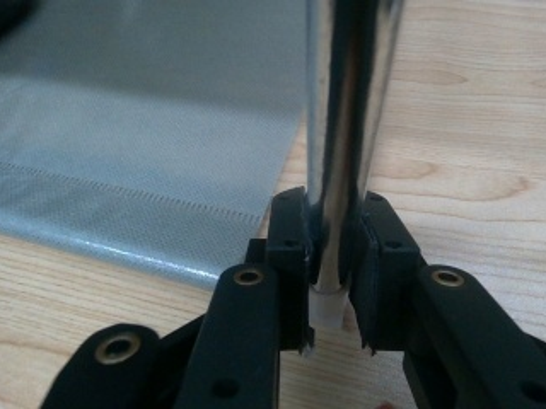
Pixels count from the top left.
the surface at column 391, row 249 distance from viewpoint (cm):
7.2
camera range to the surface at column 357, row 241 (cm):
8.2
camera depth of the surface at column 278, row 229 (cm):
8.2
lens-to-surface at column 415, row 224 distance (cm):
13.1
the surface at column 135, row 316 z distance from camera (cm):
12.1
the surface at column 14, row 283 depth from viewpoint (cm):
13.2
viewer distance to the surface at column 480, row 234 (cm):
12.7
